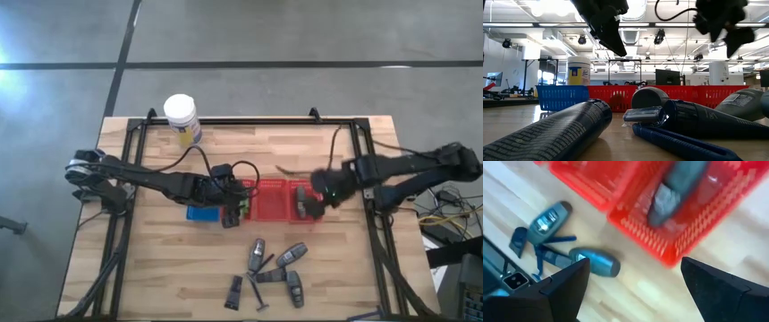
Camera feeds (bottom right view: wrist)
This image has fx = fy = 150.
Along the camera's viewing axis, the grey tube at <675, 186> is 0.173m out.
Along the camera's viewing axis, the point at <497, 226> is 0.389m out.
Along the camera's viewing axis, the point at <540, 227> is 0.276m out.
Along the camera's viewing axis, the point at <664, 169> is 0.206m out.
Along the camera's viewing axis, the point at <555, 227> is 0.279m out.
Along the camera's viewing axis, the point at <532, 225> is 0.281m out.
